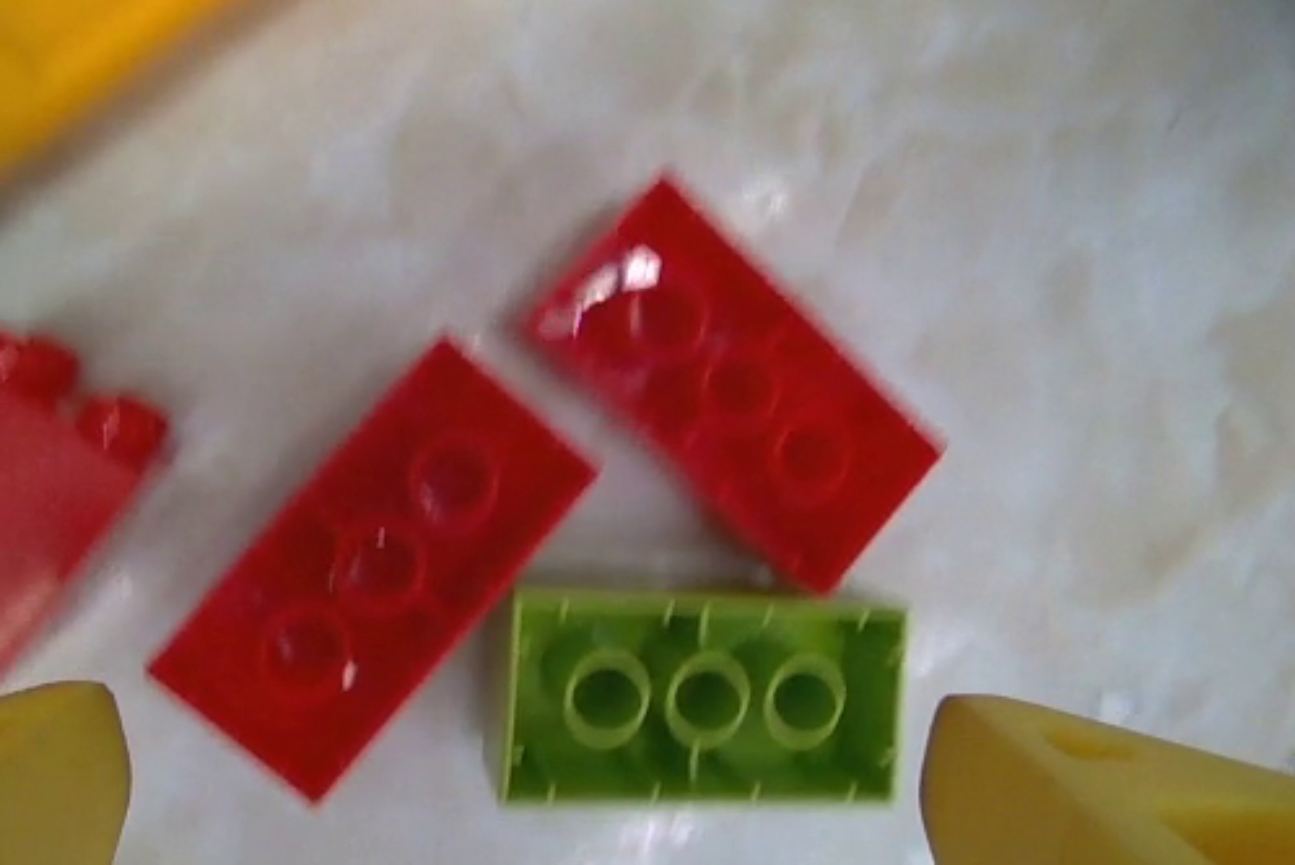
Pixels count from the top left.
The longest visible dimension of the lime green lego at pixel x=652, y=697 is 6.2 centimeters.
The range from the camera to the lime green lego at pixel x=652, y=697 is 15.8 centimeters.
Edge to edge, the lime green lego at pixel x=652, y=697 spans 3.2 centimeters.
